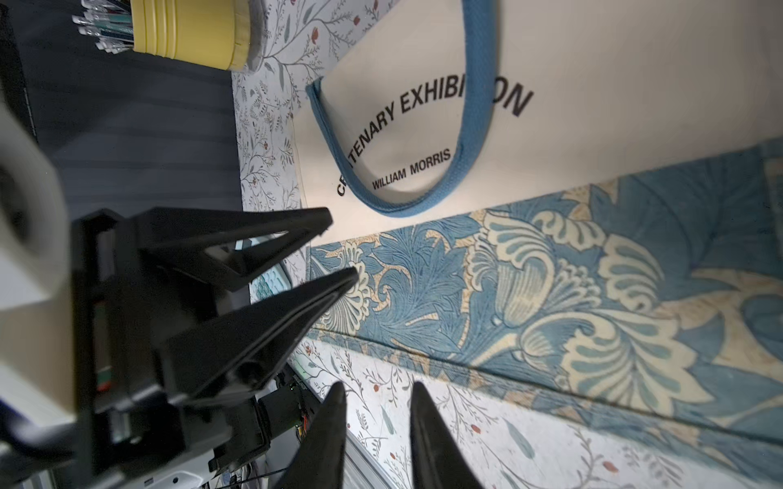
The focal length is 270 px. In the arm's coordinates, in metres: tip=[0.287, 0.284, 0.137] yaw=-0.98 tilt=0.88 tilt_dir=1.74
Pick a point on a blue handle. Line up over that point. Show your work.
Blue handle: at (479, 17)
Where the gripper would land: (521, 307)
Offset right in the image ≈ -0.020 m
Offset up in the image ≈ 0.150 m
Image right, in the arm's axes = (cos(yaw), sin(yaw)) = (cos(-0.98), sin(-0.98)) = (0.557, -0.830)
Image up, in the arm's axes = (-sin(yaw), cos(yaw)) = (0.830, 0.557)
Move = offset right × image right + offset up × image up = -0.020 × (0.557, -0.830) + 0.150 × (0.830, 0.557) = (0.113, 0.100) m
Target = tip + move = (0.287, 0.284) + (0.113, 0.100) = (0.400, 0.384) m
Length of the move = √(0.113² + 0.100²) = 0.151 m
Lined up before moving (within 0.02 m)? 0.151 ≥ 0.02, so no
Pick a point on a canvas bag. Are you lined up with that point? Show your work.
Canvas bag: at (634, 85)
Where the gripper would land: (521, 307)
Offset right in the image ≈ 0.042 m
Offset up in the image ≈ 0.111 m
Image right, in the arm's axes = (cos(yaw), sin(yaw)) = (cos(-0.98), sin(-0.98)) = (0.557, -0.830)
Image up, in the arm's axes = (-sin(yaw), cos(yaw)) = (0.830, 0.557)
Move = offset right × image right + offset up × image up = 0.042 × (0.557, -0.830) + 0.111 × (0.830, 0.557) = (0.116, 0.027) m
Target = tip + move = (0.287, 0.284) + (0.116, 0.027) = (0.403, 0.311) m
Length of the move = √(0.116² + 0.027²) = 0.119 m
Lined up (within 0.02 m)? 0.119 ≥ 0.02, so no
